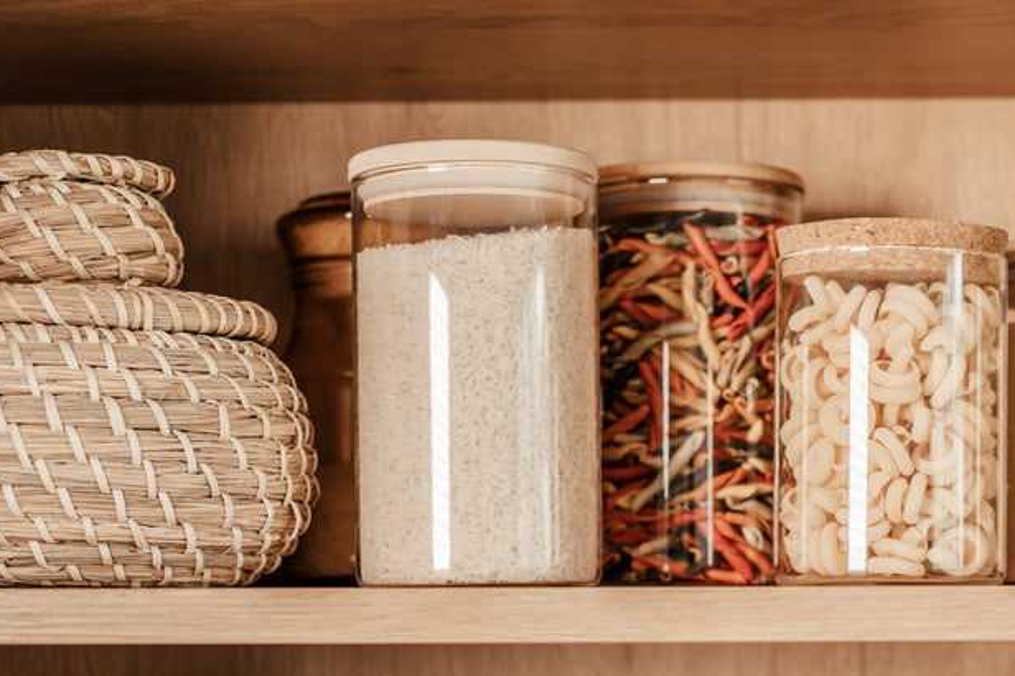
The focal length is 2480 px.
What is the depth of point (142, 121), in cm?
119.4
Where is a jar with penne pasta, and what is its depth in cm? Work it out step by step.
Position in the image: (890, 403)
Edges: (890, 218), (890, 577)
Apparent size = 577 - 218 = 359 px
Real size ≈ 14.7 cm
Depth = focal length * real size / apparent size = 2480 * 14.7 / 359 = 101.5 cm
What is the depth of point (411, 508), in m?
0.999
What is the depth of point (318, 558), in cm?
110.5
